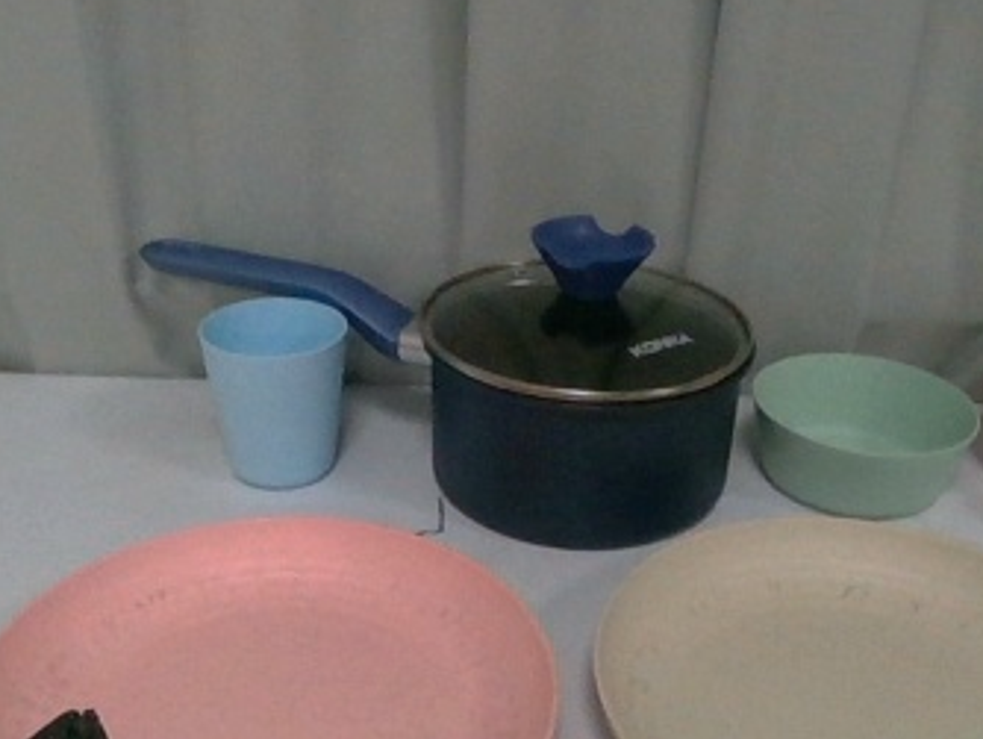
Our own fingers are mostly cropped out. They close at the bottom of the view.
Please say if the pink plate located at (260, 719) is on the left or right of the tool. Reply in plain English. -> Left, as far as I can tell.
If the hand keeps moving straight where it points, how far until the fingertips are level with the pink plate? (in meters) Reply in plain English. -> It's 0.282 metres.
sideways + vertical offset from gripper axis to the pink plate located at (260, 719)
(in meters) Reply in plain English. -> It's 0.087 metres to the left and 0.251 metres down.
